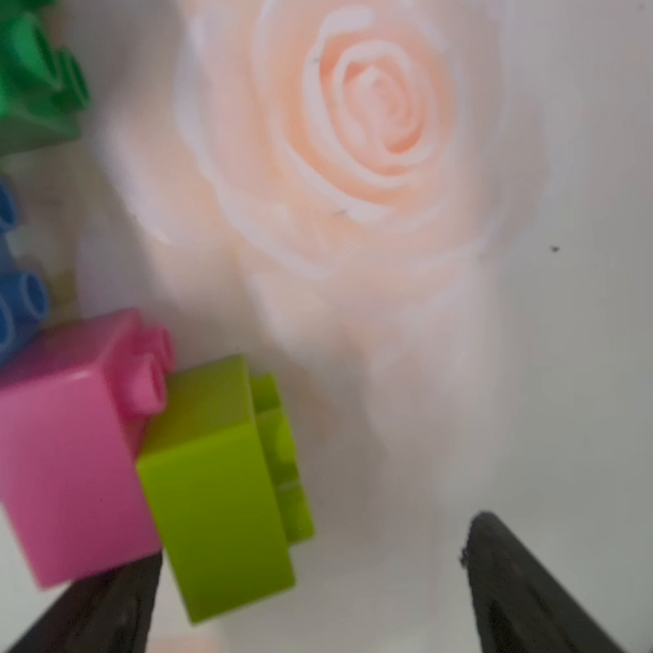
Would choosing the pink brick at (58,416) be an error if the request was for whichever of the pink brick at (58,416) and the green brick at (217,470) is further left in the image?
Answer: no
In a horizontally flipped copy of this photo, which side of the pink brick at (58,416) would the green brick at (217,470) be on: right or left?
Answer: left
